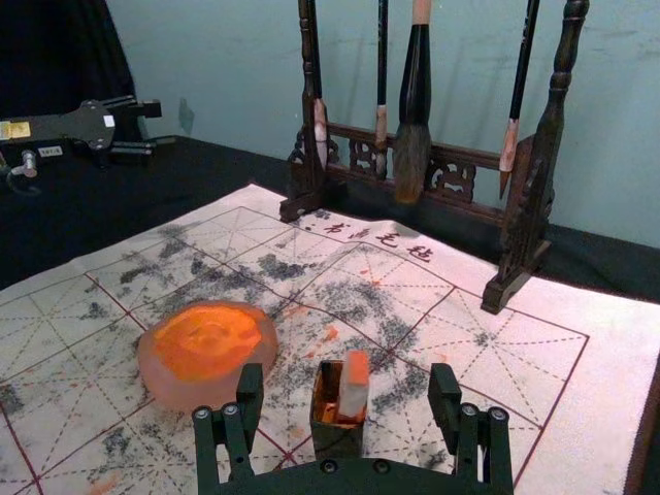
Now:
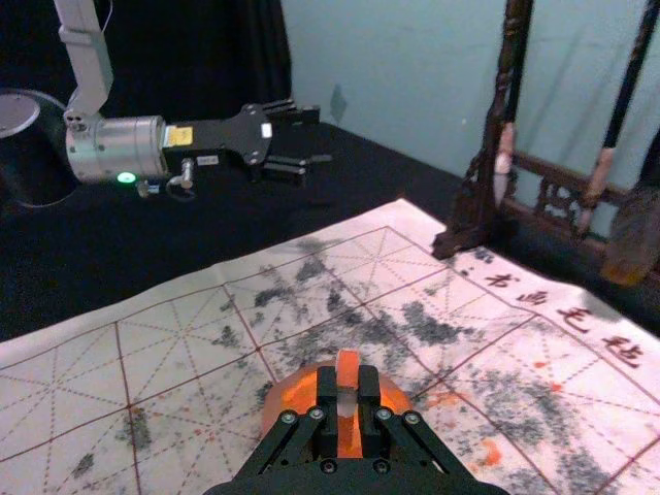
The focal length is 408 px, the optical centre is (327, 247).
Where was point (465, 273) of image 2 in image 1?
[308, 228]
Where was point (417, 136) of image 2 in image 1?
[261, 134]
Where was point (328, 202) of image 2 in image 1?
[185, 196]
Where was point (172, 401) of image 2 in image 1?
[43, 371]
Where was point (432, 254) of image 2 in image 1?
[281, 219]
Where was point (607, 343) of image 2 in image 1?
[410, 251]
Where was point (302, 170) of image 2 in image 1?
[149, 151]
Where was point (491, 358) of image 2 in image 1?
[328, 276]
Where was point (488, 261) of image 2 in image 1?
[326, 217]
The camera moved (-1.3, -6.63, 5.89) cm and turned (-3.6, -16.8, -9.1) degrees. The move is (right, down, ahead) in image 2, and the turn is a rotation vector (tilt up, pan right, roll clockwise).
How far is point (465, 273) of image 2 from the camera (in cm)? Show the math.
In image 1: (308, 228)
Lens distortion: small
Corrected for the turn = (308, 228) rotated by (3.6, 16.8, 9.1) degrees = (435, 208)
Shift in y = 208 - 273 = -65 px
Pixels from centre = 208 - 247 = -39 px
Depth = (focal length · move down - pixels from centre · move ahead) / shift = (408 · (-6.63) - (-39) · 5.89) / (-65) = (-2705.04 - (-229.71)) / (-65) = -2475.33 / (-65) = 38.1 cm
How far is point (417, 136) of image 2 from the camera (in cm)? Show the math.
In image 1: (261, 134)
Lens distortion: small
Corrected for the turn = (261, 134) rotated by (3.6, 16.8, 9.1) degrees = (402, 106)
Shift in y = 106 - 136 = -30 px
Pixels from centre = 106 - 247 = -141 px
Depth = (focal length · move down - pixels from centre · move ahead) / shift = (408 · (-6.63) - (-141) · 5.89) / (-30) = (-2705.04 - (-830.49)) / (-30) = -1874.55 / (-30) = 62.5 cm
